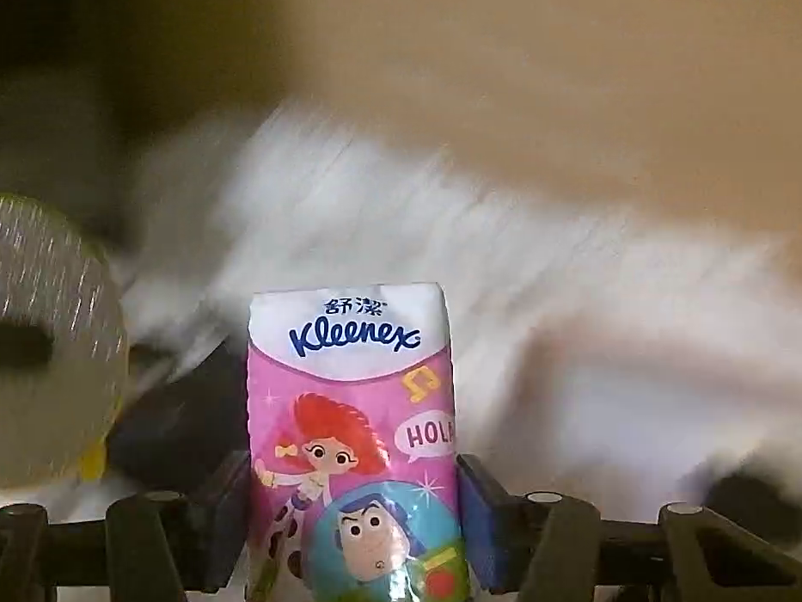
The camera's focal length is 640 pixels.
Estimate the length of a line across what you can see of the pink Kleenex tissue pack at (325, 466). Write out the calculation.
Real span ≈ 3.9 cm
Endpoints: (253, 470), (454, 461)
Span in the image = √((454 − 253)² + (470 − 461)²) = 201 px
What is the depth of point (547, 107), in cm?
36.5
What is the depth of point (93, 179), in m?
0.395
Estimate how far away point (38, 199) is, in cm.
44.3
